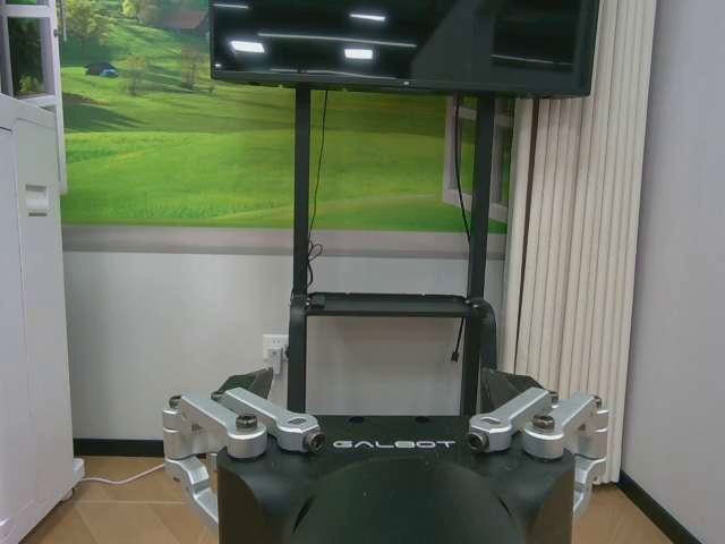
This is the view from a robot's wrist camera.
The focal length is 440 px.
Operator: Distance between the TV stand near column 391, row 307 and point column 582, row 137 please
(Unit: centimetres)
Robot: 71.9
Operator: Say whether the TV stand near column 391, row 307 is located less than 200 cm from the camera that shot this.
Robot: yes
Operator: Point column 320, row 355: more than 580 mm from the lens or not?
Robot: yes
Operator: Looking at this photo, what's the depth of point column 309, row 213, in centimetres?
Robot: 138.1
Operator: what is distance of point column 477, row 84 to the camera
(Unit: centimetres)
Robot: 111.9
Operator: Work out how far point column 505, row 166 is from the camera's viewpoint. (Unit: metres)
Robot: 1.351
